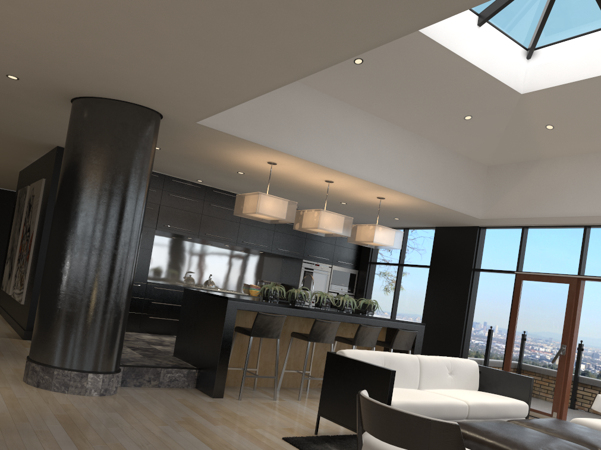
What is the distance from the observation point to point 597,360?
27.6 feet

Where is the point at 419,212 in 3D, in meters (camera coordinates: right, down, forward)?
(1.85, -0.18, 8.21)

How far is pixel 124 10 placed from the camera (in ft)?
10.7

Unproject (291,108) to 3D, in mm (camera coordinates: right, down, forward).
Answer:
(-99, -1282, 5980)

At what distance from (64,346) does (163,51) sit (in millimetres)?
2756

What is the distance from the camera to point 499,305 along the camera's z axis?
8038 mm

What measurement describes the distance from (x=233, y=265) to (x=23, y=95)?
510cm

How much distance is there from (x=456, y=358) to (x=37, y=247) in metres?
5.86

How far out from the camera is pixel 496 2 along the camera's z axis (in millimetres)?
5601

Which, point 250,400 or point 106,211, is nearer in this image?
point 106,211

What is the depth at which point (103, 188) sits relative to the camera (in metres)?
4.89

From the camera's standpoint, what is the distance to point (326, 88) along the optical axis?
6165mm

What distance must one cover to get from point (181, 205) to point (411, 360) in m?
4.88

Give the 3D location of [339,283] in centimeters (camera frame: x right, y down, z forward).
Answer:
(78, 116, 1035)

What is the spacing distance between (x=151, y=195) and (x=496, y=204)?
17.1 feet

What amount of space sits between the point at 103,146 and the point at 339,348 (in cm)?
398

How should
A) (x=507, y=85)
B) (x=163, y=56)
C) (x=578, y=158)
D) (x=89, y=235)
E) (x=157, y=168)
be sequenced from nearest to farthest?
(x=163, y=56) → (x=89, y=235) → (x=507, y=85) → (x=578, y=158) → (x=157, y=168)

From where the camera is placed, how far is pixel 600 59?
561 centimetres

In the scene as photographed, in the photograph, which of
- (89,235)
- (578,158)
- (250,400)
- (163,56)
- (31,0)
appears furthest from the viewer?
(578,158)

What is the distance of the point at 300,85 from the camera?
6053 mm

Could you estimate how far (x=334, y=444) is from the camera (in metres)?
4.25

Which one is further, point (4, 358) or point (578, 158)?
point (578, 158)

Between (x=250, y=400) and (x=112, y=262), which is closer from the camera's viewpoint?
(x=112, y=262)
